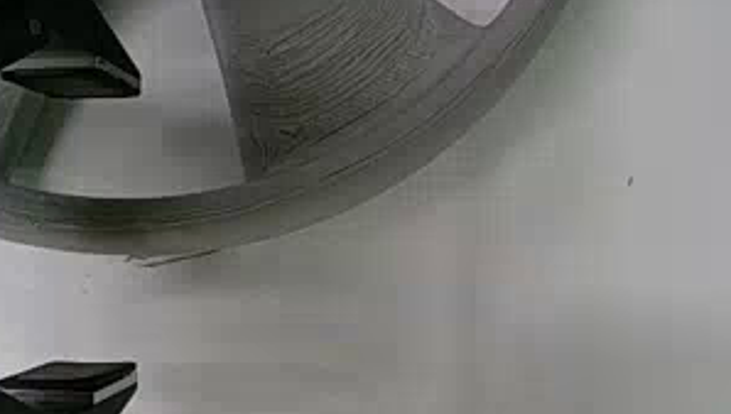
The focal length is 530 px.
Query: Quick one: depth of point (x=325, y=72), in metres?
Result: 0.181 metres
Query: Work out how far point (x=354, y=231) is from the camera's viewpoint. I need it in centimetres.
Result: 19.3 centimetres
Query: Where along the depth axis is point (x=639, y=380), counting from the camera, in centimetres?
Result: 19.1 centimetres
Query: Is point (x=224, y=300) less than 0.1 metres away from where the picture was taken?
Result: No
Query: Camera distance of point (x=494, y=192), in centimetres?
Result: 19.8 centimetres
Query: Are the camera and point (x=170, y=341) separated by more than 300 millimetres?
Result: No
